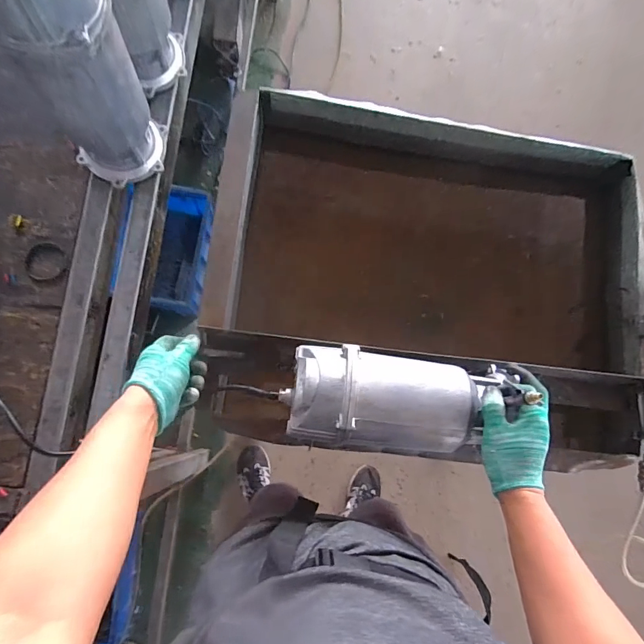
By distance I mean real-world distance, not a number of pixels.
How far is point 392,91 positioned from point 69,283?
1.701m

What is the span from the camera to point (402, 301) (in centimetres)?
86.1

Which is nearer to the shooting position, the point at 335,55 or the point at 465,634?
the point at 465,634

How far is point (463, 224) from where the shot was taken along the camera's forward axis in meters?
0.856

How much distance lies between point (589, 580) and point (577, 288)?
64.3 cm

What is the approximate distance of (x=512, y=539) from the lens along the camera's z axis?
423 mm

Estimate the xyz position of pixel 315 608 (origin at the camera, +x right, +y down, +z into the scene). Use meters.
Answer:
(-0.004, 0.233, 0.295)

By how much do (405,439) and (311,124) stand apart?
1.958 ft

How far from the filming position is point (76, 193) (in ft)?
2.190

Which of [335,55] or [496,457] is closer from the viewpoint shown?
[496,457]

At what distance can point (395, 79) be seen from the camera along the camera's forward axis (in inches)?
73.85

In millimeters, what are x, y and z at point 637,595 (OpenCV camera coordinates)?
(1244, 1079, 1410)

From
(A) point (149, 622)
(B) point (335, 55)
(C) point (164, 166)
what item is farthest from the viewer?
(B) point (335, 55)

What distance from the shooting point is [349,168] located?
813 millimetres

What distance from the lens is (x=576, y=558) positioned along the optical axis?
0.378 m

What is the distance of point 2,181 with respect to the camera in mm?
673

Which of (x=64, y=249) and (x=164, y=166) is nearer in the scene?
(x=64, y=249)

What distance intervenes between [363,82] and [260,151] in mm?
1323

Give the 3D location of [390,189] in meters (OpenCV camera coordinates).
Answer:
(0.137, -0.251, 0.820)

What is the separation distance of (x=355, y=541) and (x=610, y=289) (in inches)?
27.95

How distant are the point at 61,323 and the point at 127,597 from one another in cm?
107.9

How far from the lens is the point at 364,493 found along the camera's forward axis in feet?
4.176

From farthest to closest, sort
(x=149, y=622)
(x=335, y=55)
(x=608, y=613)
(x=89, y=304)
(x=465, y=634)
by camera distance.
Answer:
(x=335, y=55) > (x=149, y=622) > (x=89, y=304) > (x=608, y=613) > (x=465, y=634)
